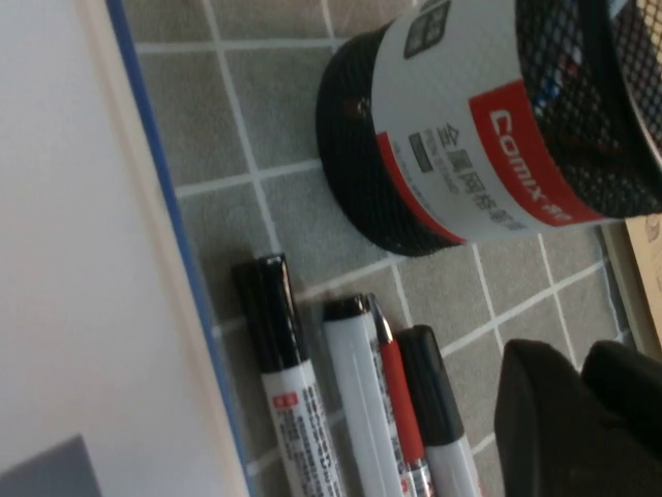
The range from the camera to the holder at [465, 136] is 6.4 inches.
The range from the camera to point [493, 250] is 10.0 inches.
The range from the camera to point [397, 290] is 8.5 inches.
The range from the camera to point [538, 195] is 6.3 inches.
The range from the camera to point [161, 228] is 4.4 inches.
